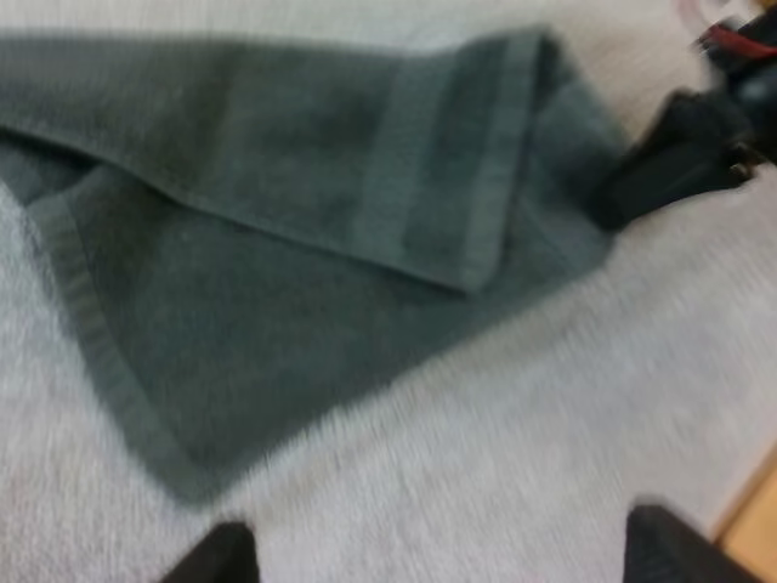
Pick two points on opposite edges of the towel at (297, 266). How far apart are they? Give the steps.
True size ~ 23.3 cm
Edges: (54, 270), (598, 262)
Size in pixels = sqrt((598 - 54)**2 + (270 - 262)**2) = 544 px
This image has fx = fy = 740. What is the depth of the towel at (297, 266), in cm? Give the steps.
Depth = focal length * true size / size in pixels = 740 * 23.3 / 544 = 31.7 cm
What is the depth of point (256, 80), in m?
0.312
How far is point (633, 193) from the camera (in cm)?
32.7
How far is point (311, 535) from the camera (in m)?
0.269
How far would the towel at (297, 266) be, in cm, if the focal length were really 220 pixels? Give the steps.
Depth = focal length * true size / size in pixels = 220 * 23.3 / 544 = 9.4 cm
